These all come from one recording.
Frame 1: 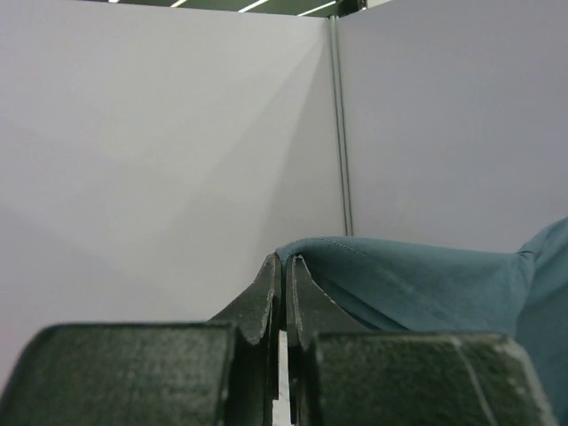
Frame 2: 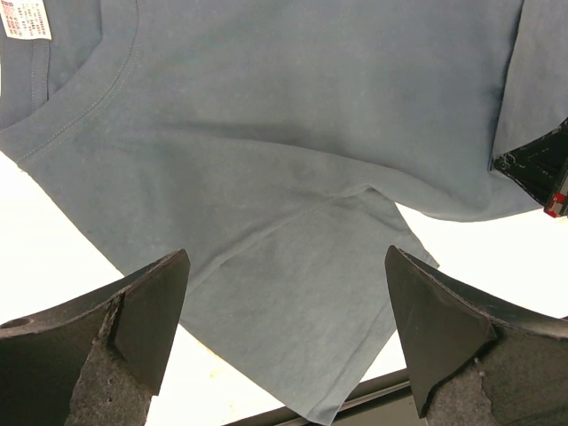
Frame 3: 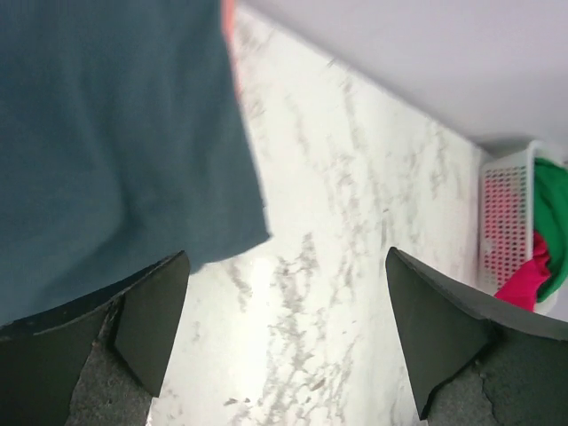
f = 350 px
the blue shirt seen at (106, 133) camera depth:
229 mm.
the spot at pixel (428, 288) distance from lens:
103 mm.
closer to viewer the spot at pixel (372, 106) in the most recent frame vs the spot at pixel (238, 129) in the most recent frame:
The spot at pixel (238, 129) in the most recent frame.
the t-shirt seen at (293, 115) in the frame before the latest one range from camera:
304 mm.
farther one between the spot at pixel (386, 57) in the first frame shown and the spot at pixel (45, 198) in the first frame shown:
The spot at pixel (386, 57) in the first frame shown.
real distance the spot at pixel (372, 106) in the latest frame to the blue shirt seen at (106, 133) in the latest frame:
364 mm.
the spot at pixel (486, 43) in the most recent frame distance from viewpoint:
386 mm.
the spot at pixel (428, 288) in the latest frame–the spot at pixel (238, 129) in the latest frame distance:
209 mm.
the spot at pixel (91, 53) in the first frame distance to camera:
685 mm.
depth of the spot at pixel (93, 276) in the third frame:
228 mm.
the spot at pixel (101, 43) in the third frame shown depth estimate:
223 mm.
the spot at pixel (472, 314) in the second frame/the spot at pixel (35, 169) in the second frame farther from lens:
The spot at pixel (35, 169) in the second frame.
